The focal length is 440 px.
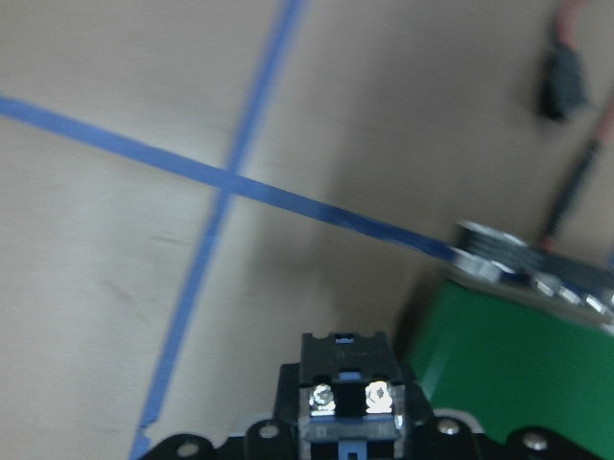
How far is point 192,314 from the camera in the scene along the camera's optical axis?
0.252m

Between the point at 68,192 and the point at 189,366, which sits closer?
the point at 68,192

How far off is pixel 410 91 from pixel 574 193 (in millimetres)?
111

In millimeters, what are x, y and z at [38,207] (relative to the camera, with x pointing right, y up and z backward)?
(-141, 13, -232)

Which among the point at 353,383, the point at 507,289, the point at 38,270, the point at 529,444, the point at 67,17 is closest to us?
the point at 529,444

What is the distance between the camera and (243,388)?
0.864 ft

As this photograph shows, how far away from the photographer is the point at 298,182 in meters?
0.243

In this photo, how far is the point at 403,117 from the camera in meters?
0.242

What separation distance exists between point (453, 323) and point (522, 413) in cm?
5.7

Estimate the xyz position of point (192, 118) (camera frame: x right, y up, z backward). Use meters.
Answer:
(-0.061, 0.059, -0.231)

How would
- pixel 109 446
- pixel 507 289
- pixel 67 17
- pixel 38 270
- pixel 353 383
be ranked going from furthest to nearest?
pixel 109 446, pixel 38 270, pixel 67 17, pixel 507 289, pixel 353 383

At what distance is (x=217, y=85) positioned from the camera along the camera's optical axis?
22.9cm

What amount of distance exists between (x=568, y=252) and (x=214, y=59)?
0.230 meters

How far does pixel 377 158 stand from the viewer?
245mm

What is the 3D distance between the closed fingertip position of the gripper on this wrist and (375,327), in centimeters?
10.7

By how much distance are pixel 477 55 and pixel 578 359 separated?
0.528ft

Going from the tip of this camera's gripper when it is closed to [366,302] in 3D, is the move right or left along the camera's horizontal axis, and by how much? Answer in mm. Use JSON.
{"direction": "right", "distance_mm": 21}

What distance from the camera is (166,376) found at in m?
0.257

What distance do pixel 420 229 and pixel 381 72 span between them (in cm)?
8.9

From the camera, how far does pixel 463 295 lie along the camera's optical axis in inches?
7.45

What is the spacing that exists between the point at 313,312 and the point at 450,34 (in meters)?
0.169

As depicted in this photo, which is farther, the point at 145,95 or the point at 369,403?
the point at 145,95

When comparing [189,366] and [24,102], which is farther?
[189,366]

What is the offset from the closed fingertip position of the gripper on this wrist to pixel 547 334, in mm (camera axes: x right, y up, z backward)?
(92, 12, -36)

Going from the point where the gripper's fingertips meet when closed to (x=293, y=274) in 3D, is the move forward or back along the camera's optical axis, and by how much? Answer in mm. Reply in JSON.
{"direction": "forward", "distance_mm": 93}

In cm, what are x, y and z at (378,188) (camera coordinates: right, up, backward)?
(3.8, 2.4, -24.8)

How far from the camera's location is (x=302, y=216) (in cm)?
24.7
